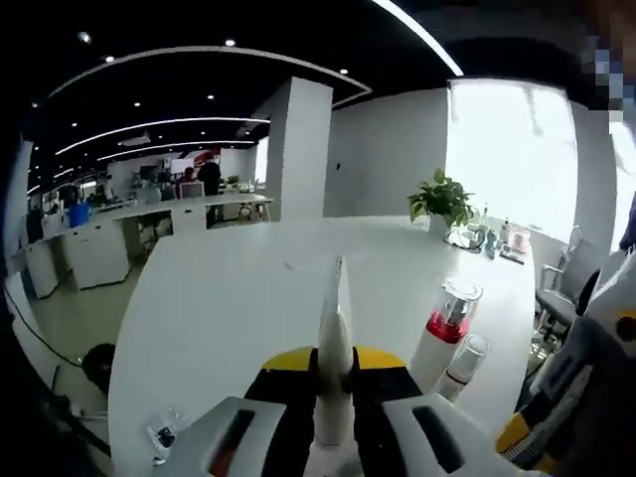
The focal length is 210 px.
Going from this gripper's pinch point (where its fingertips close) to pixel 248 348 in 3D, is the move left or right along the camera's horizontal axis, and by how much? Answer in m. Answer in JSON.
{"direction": "left", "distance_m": 0.118}

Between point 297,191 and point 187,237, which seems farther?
point 297,191

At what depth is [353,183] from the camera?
3194 millimetres

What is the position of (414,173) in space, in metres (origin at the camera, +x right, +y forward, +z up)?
(1.101, 2.380, 0.985)

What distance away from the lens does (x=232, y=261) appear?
575 millimetres

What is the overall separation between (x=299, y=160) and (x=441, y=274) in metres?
2.457

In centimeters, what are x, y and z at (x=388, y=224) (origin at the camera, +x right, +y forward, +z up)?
(37.3, 126.8, 16.8)

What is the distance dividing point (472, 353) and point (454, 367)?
0.025 m

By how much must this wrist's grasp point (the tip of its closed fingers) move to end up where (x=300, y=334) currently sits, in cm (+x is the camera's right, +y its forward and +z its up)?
(-4.2, 19.9, -8.6)

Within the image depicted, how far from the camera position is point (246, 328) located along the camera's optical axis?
0.321 meters

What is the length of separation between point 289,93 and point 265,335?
288.3cm

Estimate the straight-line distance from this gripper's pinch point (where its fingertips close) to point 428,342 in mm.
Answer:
108

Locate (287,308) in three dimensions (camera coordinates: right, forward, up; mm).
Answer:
(-78, 391, -111)

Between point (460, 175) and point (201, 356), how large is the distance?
105.42 inches

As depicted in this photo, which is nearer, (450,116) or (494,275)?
(494,275)

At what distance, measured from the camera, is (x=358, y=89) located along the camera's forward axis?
8.535ft

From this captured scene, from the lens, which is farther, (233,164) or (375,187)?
(233,164)

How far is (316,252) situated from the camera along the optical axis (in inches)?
27.21

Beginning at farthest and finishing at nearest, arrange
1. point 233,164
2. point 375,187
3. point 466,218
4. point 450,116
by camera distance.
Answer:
point 233,164
point 375,187
point 450,116
point 466,218

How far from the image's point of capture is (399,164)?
8.242 ft

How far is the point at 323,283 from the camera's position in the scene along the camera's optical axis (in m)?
0.498

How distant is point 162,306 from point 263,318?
0.763 feet

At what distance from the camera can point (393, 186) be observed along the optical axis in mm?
2662

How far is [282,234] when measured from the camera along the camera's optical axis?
2.929 feet

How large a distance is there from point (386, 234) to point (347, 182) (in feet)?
8.200

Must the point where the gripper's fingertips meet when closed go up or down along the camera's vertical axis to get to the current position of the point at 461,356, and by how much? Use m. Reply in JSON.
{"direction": "down", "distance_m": 0.045}

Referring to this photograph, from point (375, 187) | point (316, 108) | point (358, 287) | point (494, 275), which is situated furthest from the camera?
point (375, 187)
